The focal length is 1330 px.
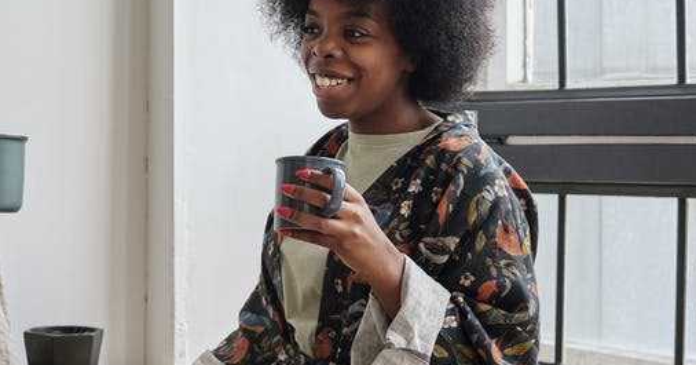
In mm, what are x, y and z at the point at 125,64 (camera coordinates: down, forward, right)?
(-233, 2608, -439)

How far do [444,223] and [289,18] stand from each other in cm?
52

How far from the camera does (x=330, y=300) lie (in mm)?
1833

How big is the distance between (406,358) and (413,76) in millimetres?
491

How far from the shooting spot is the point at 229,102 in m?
2.66

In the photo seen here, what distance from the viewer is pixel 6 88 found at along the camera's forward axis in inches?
96.9

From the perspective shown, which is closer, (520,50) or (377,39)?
(377,39)

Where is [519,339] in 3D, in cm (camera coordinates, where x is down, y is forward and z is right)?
(20, 173, 22)

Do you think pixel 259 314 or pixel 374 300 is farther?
pixel 259 314

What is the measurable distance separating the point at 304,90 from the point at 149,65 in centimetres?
33

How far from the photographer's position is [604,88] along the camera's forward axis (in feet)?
8.21

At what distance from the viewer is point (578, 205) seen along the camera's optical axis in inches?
102

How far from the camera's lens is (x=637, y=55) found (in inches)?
97.4

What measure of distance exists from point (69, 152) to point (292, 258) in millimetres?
760

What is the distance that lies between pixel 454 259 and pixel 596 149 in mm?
790

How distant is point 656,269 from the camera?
2.46 metres

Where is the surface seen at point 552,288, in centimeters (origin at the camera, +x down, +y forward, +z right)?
(21, 263, 40)

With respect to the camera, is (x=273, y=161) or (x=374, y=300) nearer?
(x=374, y=300)

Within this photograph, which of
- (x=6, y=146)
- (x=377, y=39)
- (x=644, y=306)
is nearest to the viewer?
(x=6, y=146)

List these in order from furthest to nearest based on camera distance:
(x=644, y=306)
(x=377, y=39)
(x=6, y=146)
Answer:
(x=644, y=306) > (x=377, y=39) > (x=6, y=146)

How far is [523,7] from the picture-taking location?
2.74 meters

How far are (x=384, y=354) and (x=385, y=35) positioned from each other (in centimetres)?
49

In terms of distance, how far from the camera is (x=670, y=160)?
2320 millimetres
